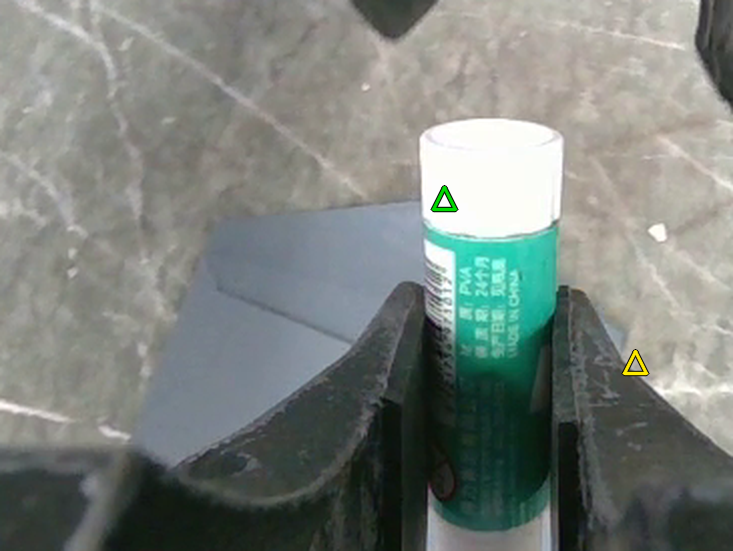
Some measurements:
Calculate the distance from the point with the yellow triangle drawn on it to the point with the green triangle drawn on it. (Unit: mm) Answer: 353mm
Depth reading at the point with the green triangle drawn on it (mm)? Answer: 115mm
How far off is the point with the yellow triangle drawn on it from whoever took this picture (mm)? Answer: 439mm
